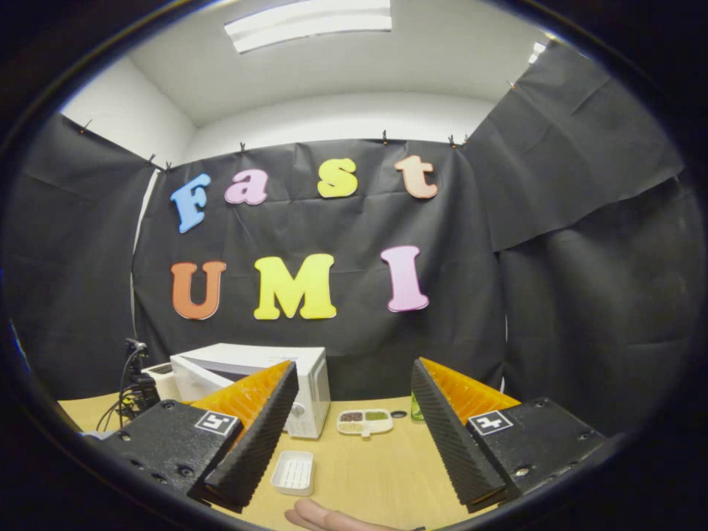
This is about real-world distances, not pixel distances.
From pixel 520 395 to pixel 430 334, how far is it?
50.9cm

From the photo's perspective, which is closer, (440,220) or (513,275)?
(513,275)

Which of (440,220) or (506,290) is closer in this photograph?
(506,290)

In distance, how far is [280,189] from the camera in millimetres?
1077

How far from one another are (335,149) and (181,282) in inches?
43.04

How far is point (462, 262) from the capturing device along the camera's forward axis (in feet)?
2.979

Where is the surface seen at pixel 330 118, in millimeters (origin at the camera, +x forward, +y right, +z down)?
(1461, -167, -1270)

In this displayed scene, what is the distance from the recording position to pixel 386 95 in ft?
5.142

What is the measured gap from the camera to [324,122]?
1450 millimetres

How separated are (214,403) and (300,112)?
2105 mm

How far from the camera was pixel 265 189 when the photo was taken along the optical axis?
1065mm

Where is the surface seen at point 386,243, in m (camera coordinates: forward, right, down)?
(0.981, 0.135, -0.104)

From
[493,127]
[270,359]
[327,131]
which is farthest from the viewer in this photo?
[327,131]

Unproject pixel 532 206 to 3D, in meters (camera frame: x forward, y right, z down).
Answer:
(0.649, 0.649, -0.245)

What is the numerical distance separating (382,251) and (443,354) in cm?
53.9

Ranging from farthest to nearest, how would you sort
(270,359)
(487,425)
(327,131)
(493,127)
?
(327,131) → (493,127) → (270,359) → (487,425)

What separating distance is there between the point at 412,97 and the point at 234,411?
2393 mm

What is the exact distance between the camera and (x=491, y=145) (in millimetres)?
813

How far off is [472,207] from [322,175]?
73.6 cm

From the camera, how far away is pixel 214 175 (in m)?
1.013

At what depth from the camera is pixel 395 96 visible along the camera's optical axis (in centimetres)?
155.9

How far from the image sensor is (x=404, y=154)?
1.094 meters

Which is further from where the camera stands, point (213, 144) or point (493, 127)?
point (213, 144)
